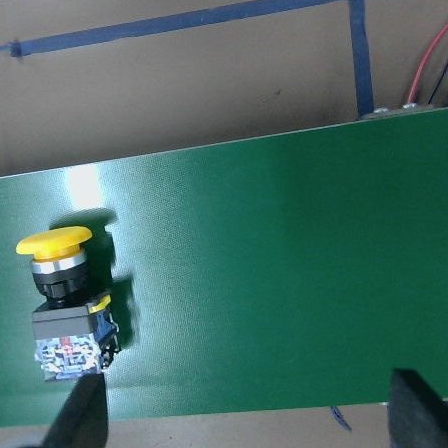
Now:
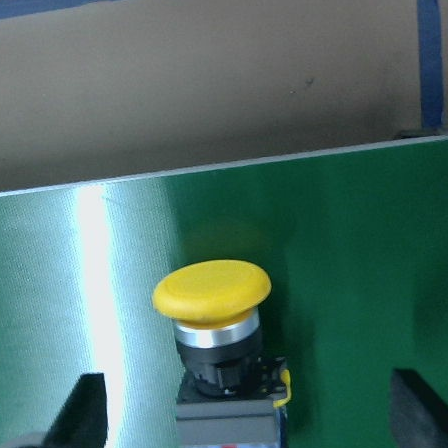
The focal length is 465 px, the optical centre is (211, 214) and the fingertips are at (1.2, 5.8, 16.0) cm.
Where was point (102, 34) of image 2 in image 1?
[127, 60]
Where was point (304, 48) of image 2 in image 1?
[273, 68]
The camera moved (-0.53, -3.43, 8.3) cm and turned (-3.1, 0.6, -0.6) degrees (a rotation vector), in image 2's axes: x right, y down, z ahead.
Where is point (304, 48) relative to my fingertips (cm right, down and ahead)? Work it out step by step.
In image 1: (273, 68)
Lens distortion: small
With the camera's turn undone = (273, 68) rotated by (3.1, -0.6, 0.6) degrees = (271, 41)
Disparity in x = 271 - 304 = -33 px
Pixels from centre = 271 - 211 = 60 px
Depth = (focal length * move right - pixels from centre * move ahead) / disparity = (465 * (-0.53) - 60 * 8.3) / (-33) = (-246.45 - 498) / (-33) = -744.45 / (-33) = 22.6 cm
Right of the camera = (x - centre x) * depth / focal length = (304 - 211) * 22.6 / 465 = 4.5 cm
Down from the camera = (y - centre y) * depth / focal length = (48 - 214) * 22.6 / 465 = -8.1 cm
Offset = (right, down, depth) - fingertips = (4.5, -8.1, 22.6) - (1.2, 5.8, 16.0) = (3.3, -13.9, 6.6) cm
Between the fingers? no
